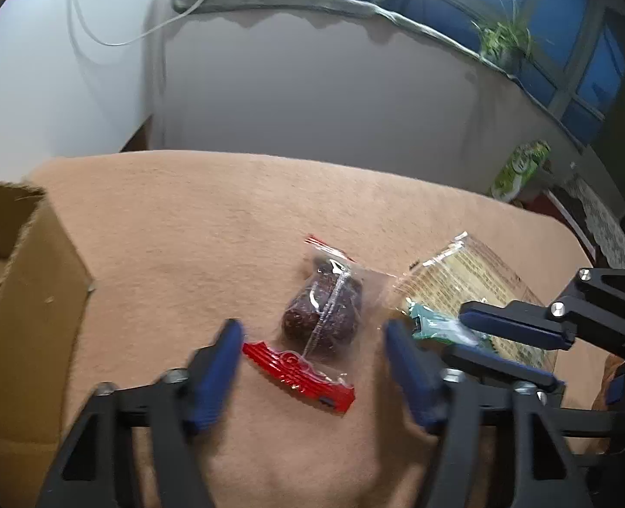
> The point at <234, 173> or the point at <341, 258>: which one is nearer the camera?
point at <341, 258>
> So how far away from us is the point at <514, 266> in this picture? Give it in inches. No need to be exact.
8
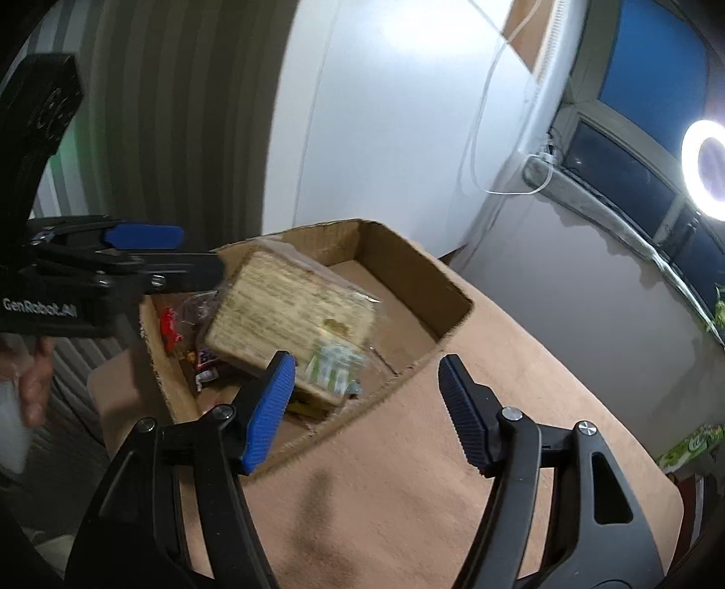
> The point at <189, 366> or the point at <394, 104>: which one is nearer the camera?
point at <189, 366>
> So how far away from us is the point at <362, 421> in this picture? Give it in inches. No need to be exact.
8
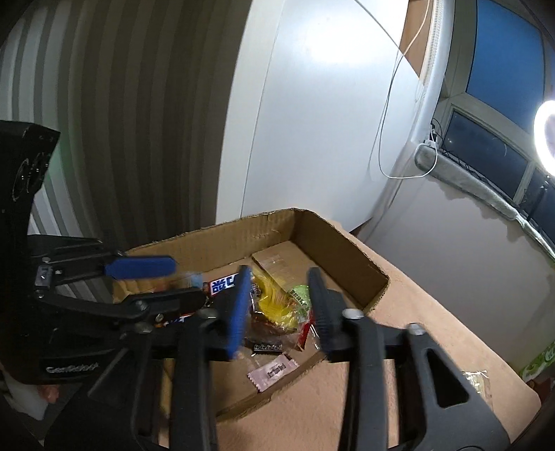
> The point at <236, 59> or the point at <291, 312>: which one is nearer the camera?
point at <236, 59>
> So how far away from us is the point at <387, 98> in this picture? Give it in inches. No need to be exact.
14
